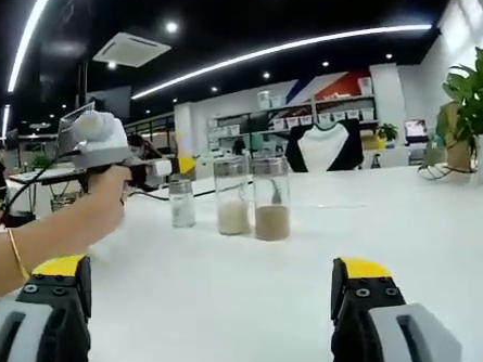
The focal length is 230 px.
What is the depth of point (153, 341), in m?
0.130
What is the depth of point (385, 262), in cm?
18.2
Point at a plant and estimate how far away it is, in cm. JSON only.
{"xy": [385, 131], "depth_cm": 233.7}
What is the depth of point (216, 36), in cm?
350.4
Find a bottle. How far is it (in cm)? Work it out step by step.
Location: (270, 171)
Edge pixels: (254, 200), (289, 198)
Apparent size = √((289 − 254)² + (200 − 198)²) = 35 px
True size ≈ 5.2 cm
Distance = focal length × true size ÷ apparent size = 230 × 5.2 ÷ 35 = 34.2 cm
